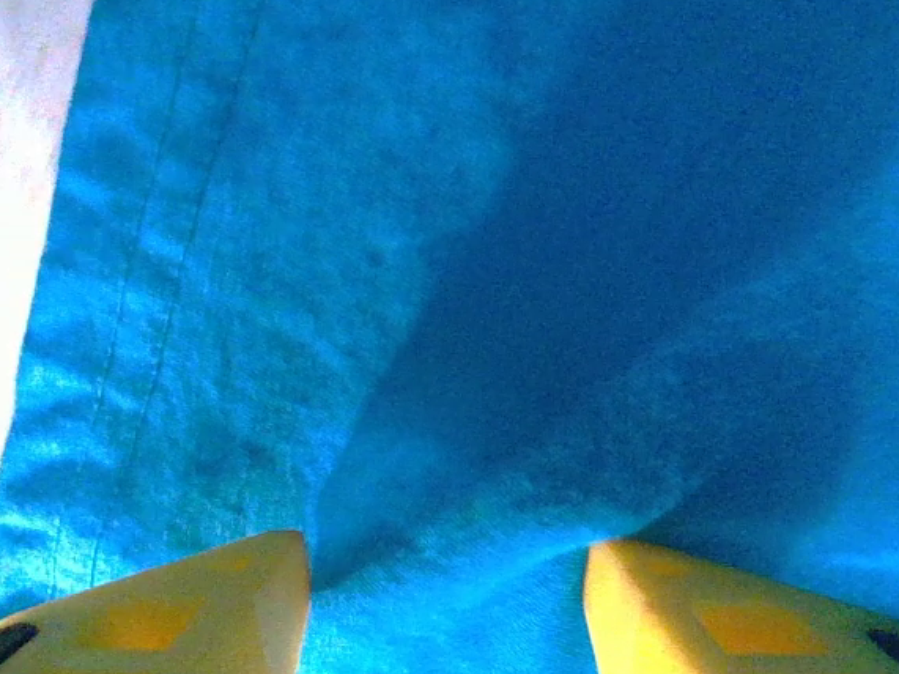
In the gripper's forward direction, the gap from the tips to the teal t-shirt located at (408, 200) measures 0.5 in.
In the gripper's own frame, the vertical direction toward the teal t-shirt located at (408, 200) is up.
